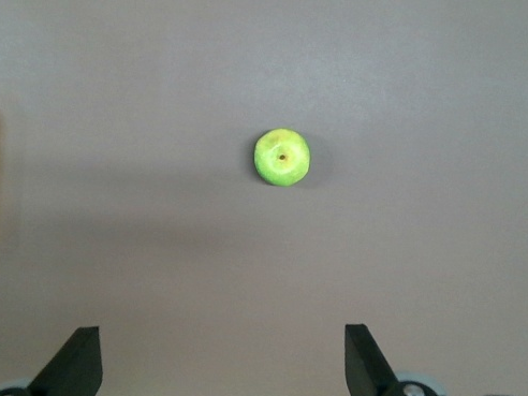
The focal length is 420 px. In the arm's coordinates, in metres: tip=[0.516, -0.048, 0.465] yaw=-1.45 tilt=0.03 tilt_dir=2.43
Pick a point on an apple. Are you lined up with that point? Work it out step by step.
Apple: pixel (282, 152)
Where the gripper would land: (246, 179)
Error right in the image ≈ 0.050 m
Error up in the image ≈ 0.044 m
Image right, in the arm's axes = (cos(yaw), sin(yaw)) = (cos(-1.45), sin(-1.45)) = (0.121, -0.993)
Image up, in the arm's axes = (-sin(yaw), cos(yaw)) = (0.993, 0.121)
Move = error right × image right + error up × image up = 0.050 × (0.121, -0.993) + 0.044 × (0.993, 0.121) = (0.050, -0.044) m
New position = tip + move = (0.516, -0.048) + (0.050, -0.044) = (0.566, -0.092) m
Distance to move = √(0.050² + (-0.044)²) = 0.067 m
Lined up (within 0.02 m)? 0.067 ≥ 0.02, so no
